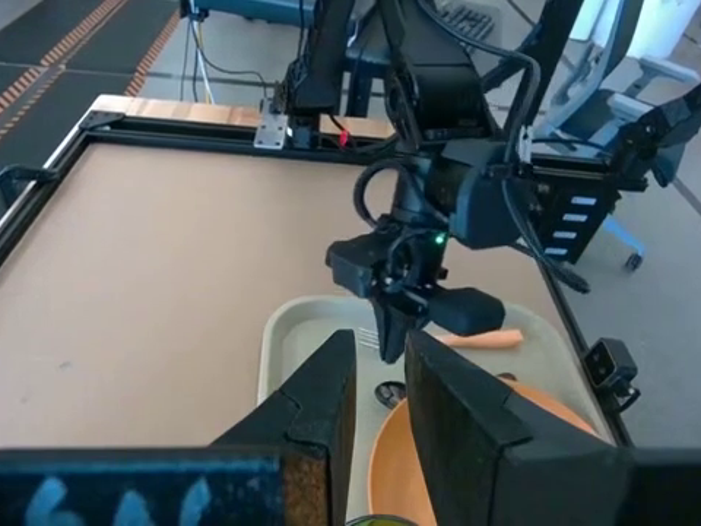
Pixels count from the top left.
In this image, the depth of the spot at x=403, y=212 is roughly 420 mm.
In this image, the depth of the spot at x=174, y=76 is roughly 2787 mm.
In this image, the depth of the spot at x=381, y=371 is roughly 539 mm.
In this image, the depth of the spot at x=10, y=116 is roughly 2294 mm.
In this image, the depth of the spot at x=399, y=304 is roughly 416 mm.
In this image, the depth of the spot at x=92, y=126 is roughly 842 mm.
